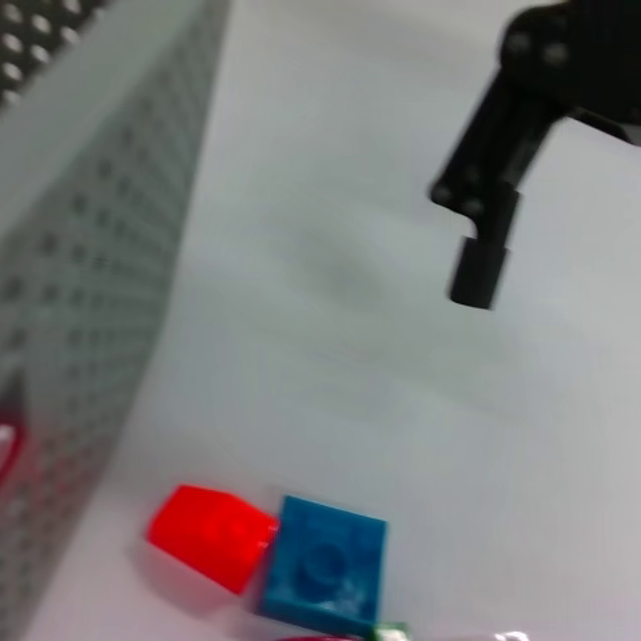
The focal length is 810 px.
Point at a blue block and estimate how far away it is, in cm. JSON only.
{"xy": [322, 586], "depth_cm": 22.2}
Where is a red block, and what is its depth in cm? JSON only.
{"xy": [211, 530], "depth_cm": 22.0}
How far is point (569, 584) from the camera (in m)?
0.250
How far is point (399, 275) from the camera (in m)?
0.329
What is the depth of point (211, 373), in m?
0.277
